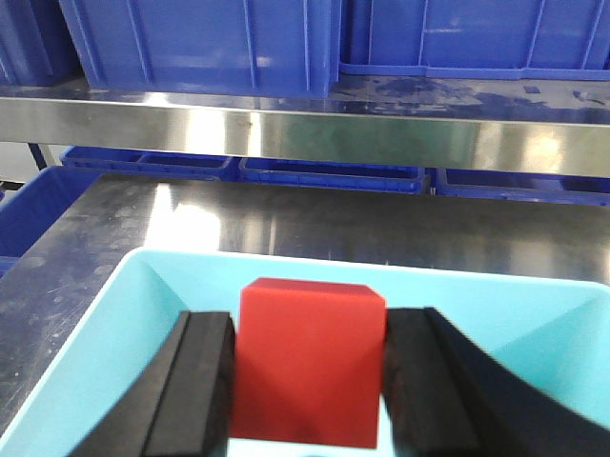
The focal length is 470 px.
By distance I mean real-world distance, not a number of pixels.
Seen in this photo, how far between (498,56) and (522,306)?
1.361 ft

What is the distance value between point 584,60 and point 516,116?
0.201 m

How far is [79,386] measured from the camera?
0.274 m

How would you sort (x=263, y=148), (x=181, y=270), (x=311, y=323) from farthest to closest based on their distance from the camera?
(x=263, y=148) → (x=181, y=270) → (x=311, y=323)

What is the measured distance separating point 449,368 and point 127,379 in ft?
0.958

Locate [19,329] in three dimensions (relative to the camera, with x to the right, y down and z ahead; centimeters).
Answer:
(-24.2, 10.0, 40.1)

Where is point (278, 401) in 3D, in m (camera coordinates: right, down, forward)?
(-0.006, 0.042, 0.106)

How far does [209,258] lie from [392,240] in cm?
22.3

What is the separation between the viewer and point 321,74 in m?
0.549

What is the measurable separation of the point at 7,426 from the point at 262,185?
0.343 meters

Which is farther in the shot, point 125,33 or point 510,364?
point 125,33

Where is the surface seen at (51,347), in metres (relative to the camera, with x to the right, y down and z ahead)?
(-0.206, 0.111, 0.385)

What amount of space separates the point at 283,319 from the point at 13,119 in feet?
1.928

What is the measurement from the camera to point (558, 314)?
30.7 cm

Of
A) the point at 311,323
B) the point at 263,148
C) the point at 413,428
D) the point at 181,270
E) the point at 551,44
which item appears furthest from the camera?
the point at 551,44

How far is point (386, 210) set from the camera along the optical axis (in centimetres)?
52.9

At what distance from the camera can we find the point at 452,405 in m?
0.076

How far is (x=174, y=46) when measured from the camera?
55.4cm

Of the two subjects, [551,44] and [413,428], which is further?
[551,44]

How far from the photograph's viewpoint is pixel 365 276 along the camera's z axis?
1.031 ft

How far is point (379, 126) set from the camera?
494mm

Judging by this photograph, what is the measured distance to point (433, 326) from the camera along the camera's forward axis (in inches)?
3.93

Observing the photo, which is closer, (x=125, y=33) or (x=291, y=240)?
(x=291, y=240)
